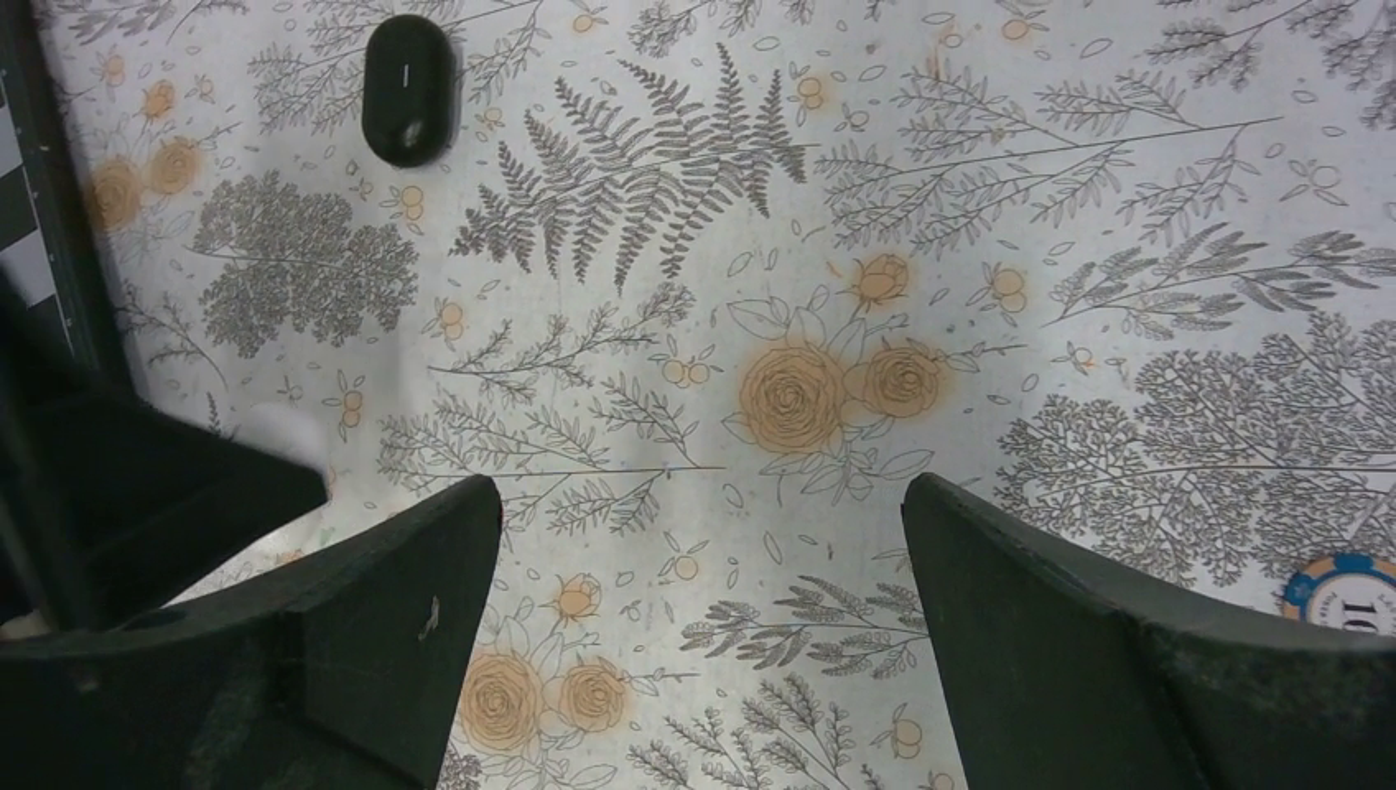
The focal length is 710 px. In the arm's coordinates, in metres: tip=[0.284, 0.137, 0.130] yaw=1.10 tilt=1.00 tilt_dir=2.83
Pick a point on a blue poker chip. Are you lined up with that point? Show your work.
Blue poker chip: at (1340, 593)
Going straight down, the gripper lands at: (785, 486)
Offset right in the image ≈ 0.177 m
Offset up in the image ≈ -0.035 m
Image right, in the arm's axes = (cos(yaw), sin(yaw)) = (cos(1.10), sin(1.10)) = (0.454, 0.891)
Image up, in the arm's axes = (-sin(yaw), cos(yaw)) = (-0.891, 0.454)
Move = offset right × image right + offset up × image up = 0.177 × (0.454, 0.891) + (-0.035) × (-0.891, 0.454) = (0.112, 0.142) m
Target = tip + move = (0.284, 0.137) + (0.112, 0.142) = (0.396, 0.279) m
Length of the move = √(0.112² + 0.142²) = 0.181 m
Lined up (within 0.02 m)? 0.181 ≥ 0.02, so no
